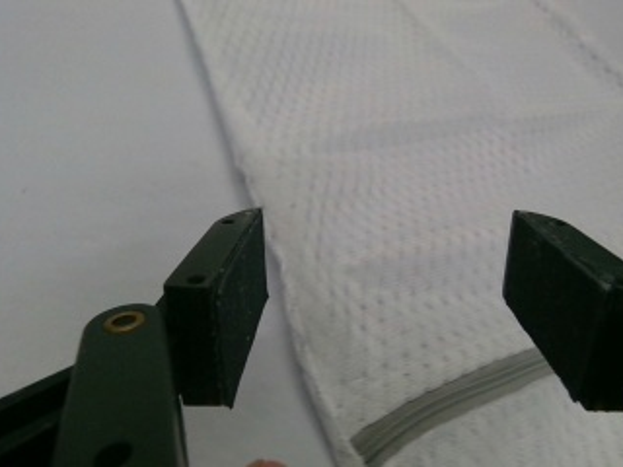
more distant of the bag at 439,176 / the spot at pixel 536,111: the spot at pixel 536,111
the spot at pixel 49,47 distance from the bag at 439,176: 7.3 inches
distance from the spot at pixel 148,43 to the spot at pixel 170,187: 3.5 inches
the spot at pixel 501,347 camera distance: 6.0 inches
